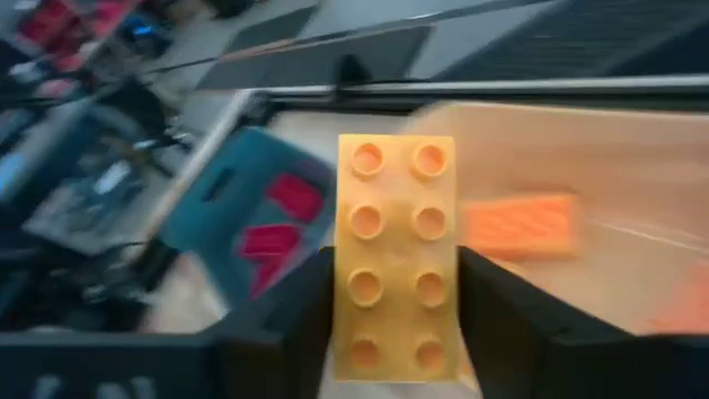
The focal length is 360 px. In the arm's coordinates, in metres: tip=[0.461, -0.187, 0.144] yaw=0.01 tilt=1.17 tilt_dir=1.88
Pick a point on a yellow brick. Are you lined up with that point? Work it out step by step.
Yellow brick: at (394, 261)
Where the gripper would land if lowered vertically: (393, 262)
Offset right in the image ≈ 0.008 m
Offset up in the image ≈ -0.008 m
Image right, in the arm's axes = (cos(yaw), sin(yaw)) = (cos(0.01), sin(0.01)) = (1.000, 0.010)
Image up, in the arm's axes = (-sin(yaw), cos(yaw)) = (-0.010, 1.000)
Move = offset right × image right + offset up × image up = 0.008 × (1.000, 0.010) + (-0.008) × (-0.010, 1.000) = (0.008, -0.008) m
Goal = tip + move = (0.461, -0.187) + (0.008, -0.008) = (0.469, -0.195) m
Length of the move = √(0.008² + (-0.008)²) = 0.011 m
Lined up (within 0.02 m)? 0.011 < 0.02, so yes
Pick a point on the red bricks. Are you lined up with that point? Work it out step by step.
Red bricks: at (269, 239)
Where the gripper would land if lowered vertically: (393, 262)
Offset right in the image ≈ -0.190 m
Offset up in the image ≈ 0.142 m
Image right, in the arm's axes = (cos(yaw), sin(yaw)) = (cos(0.01), sin(0.01)) = (1.000, 0.010)
Image up, in the arm's axes = (-sin(yaw), cos(yaw)) = (-0.010, 1.000)
Move = offset right × image right + offset up × image up = -0.190 × (1.000, 0.010) + 0.142 × (-0.010, 1.000) = (-0.191, 0.140) m
Goal = tip + move = (0.461, -0.187) + (-0.191, 0.140) = (0.270, -0.047) m
Length of the move = √((-0.191)² + 0.140²) = 0.237 m
Lined up (within 0.02 m)? 0.237 ≥ 0.02, so no
